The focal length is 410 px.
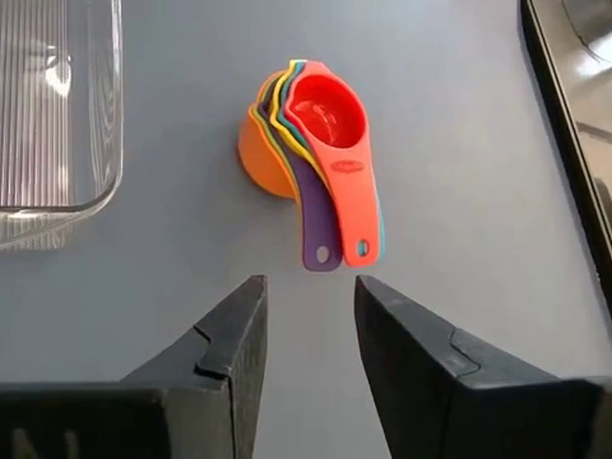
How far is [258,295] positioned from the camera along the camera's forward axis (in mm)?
91

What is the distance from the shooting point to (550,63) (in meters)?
0.566

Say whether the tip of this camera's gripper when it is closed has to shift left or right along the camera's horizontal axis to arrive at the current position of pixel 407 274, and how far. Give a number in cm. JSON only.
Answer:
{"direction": "right", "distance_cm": 7.5}

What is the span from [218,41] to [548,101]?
1.435 ft

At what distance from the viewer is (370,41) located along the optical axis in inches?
16.29

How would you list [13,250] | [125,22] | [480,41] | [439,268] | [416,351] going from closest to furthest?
[416,351] → [13,250] → [125,22] → [439,268] → [480,41]

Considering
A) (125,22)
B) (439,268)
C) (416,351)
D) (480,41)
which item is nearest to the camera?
(416,351)

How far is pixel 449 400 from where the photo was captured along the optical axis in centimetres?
6.1

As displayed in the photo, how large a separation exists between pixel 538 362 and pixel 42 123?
0.430 meters

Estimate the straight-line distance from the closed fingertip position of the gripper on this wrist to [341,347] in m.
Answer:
0.192

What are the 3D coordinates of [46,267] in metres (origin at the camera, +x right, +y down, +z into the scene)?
(-0.140, 0.020, 0.216)

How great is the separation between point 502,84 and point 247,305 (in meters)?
0.521

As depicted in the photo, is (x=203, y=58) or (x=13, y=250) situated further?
(x=203, y=58)

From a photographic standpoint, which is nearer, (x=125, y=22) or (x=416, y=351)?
(x=416, y=351)

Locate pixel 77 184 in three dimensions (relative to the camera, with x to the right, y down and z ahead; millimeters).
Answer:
(-133, -26, 235)

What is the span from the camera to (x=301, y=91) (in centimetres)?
27.5

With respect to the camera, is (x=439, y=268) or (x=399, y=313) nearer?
(x=399, y=313)

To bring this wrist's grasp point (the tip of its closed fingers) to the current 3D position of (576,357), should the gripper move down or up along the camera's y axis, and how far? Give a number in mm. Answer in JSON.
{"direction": "down", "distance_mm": 103}

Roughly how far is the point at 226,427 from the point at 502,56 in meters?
0.587

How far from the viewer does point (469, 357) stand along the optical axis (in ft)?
0.217

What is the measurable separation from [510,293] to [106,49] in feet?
1.260

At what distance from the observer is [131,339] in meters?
0.227

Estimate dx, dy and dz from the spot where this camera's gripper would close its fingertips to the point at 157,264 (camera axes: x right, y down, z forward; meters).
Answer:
(-0.094, 0.002, 0.136)

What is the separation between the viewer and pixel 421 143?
39.6cm

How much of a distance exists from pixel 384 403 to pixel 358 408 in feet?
0.708

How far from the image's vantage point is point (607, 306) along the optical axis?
0.456 metres

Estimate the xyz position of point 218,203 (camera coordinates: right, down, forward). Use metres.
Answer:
(-0.059, -0.017, 0.276)
